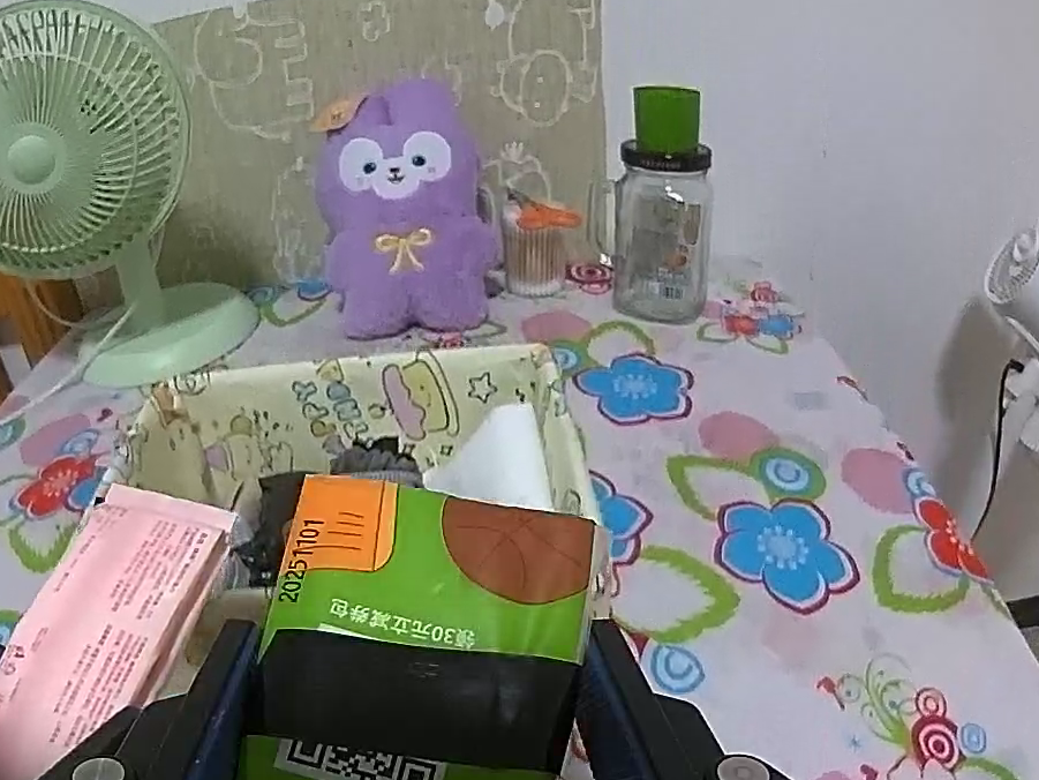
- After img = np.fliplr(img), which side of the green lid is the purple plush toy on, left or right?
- Right
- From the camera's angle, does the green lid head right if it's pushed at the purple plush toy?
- No
